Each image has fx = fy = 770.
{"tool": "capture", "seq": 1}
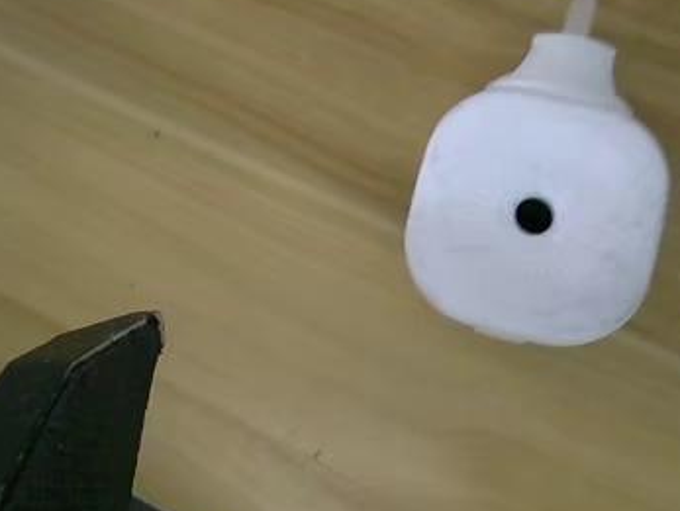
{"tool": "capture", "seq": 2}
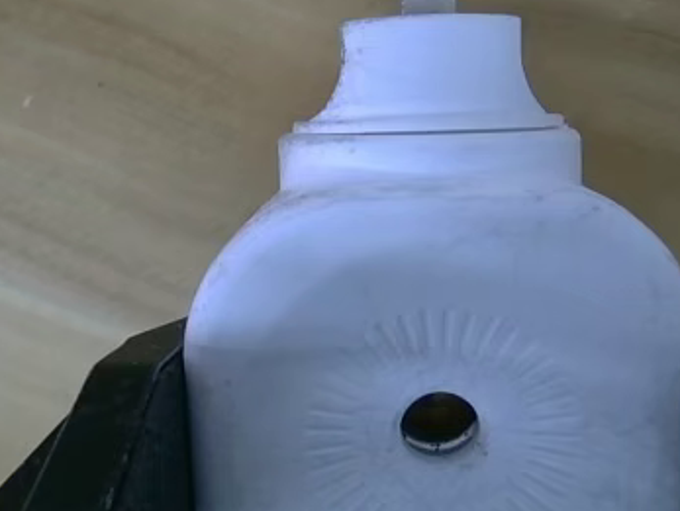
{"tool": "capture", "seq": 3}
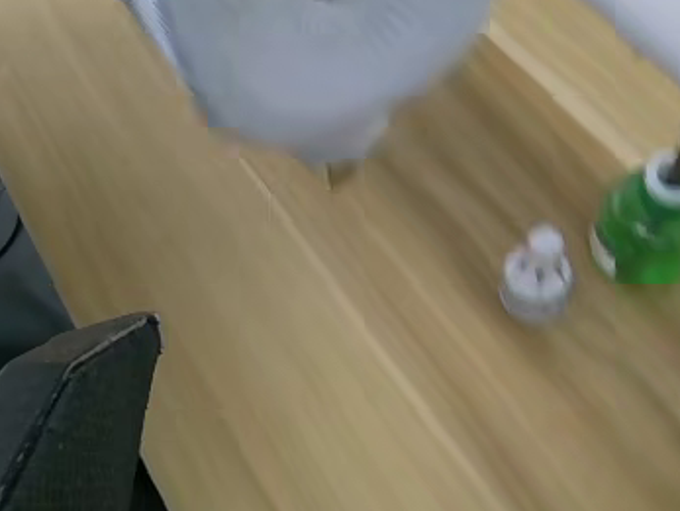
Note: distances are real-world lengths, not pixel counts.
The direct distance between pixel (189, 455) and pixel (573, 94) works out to 10 in.
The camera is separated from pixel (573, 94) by 15 in.
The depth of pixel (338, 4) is 4 in.
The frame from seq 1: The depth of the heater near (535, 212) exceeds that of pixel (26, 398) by 4 in.
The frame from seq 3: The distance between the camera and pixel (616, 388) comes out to 12 in.
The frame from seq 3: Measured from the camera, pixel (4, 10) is 17 in away.
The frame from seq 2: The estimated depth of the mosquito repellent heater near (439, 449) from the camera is 3 in.
